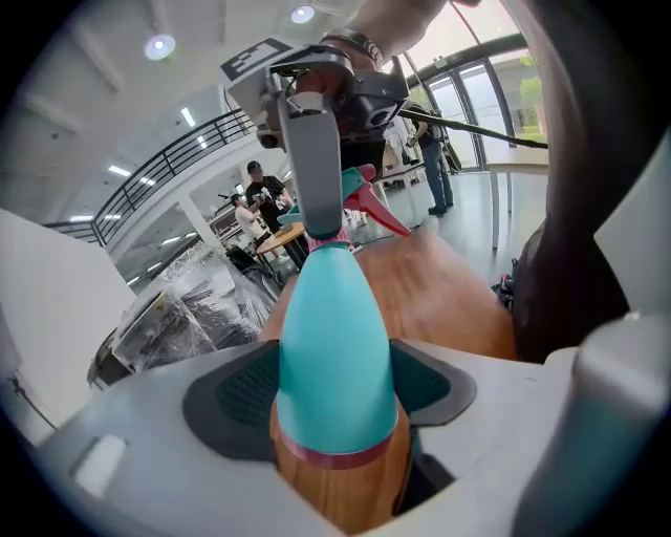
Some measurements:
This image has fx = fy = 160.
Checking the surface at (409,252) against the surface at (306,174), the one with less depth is the surface at (306,174).
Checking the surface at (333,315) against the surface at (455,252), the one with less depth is the surface at (333,315).
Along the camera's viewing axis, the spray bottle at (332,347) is 7 cm out.
